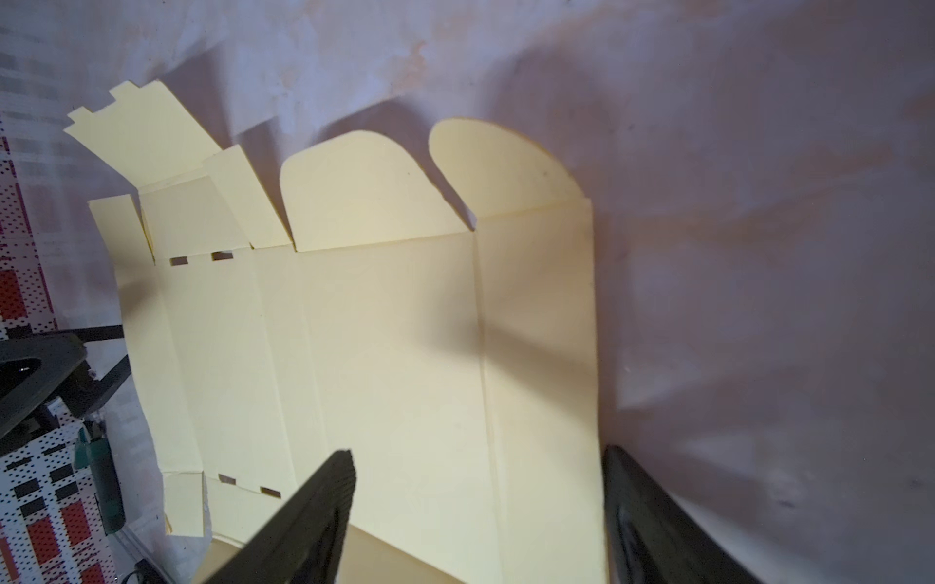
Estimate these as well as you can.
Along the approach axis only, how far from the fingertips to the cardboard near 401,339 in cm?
4.5 centimetres

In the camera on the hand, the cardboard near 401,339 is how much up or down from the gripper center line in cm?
Up by 1.2 centimetres

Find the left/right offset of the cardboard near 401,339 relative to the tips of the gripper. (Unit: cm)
Left by 2.7 centimetres

